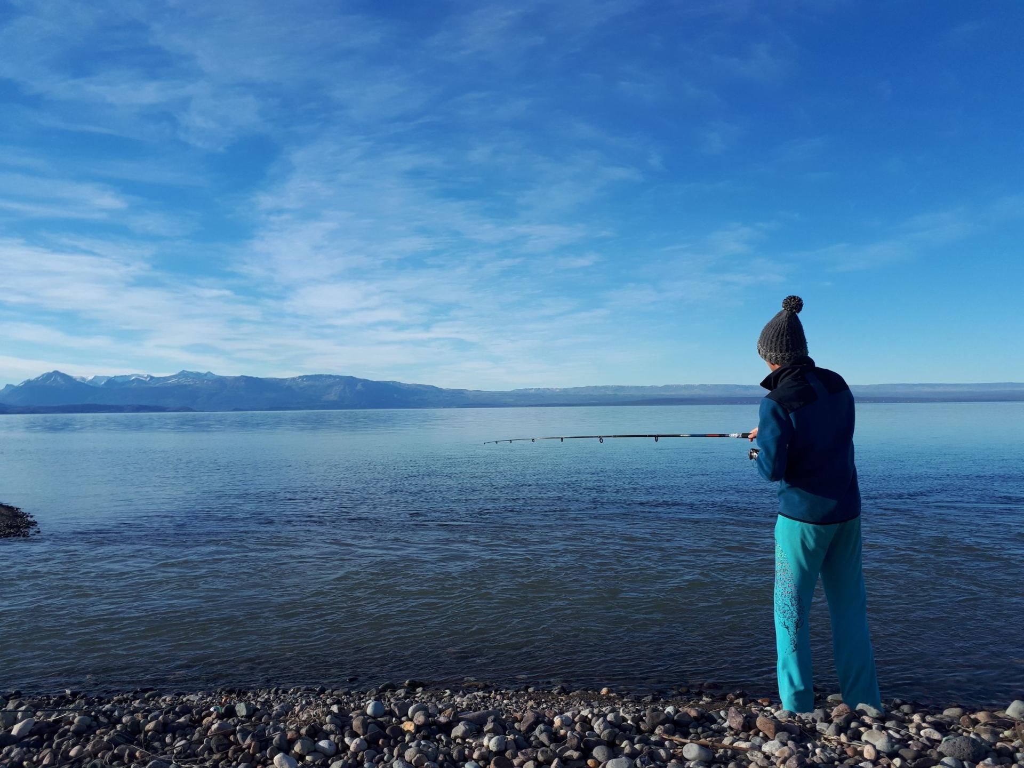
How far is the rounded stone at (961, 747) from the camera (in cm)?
505.9
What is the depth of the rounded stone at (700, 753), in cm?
518.4
